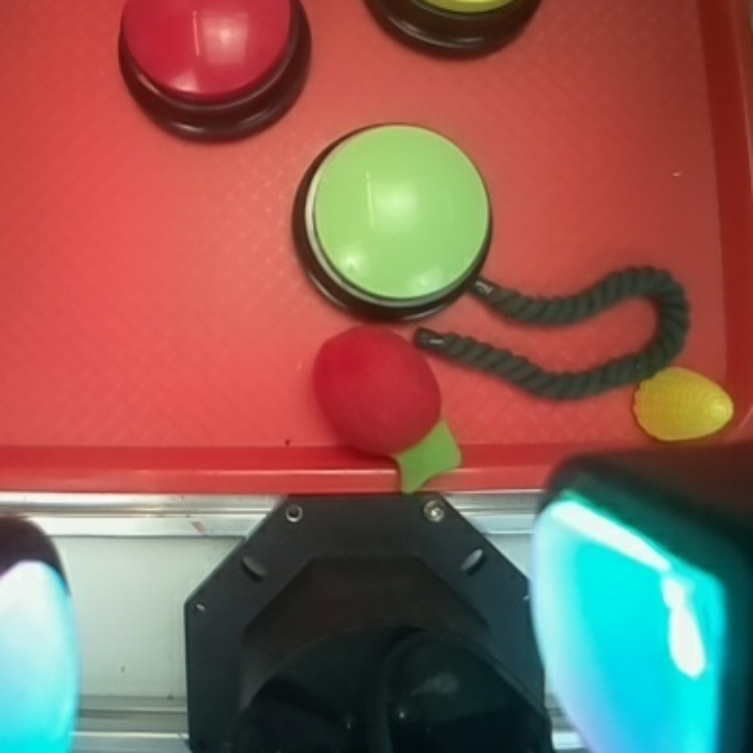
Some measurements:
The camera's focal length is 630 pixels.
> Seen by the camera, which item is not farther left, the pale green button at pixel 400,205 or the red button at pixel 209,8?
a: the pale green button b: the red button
a
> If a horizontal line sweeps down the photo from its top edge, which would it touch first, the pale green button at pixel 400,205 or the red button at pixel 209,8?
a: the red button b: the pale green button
a
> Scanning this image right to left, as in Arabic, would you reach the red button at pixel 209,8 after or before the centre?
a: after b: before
a
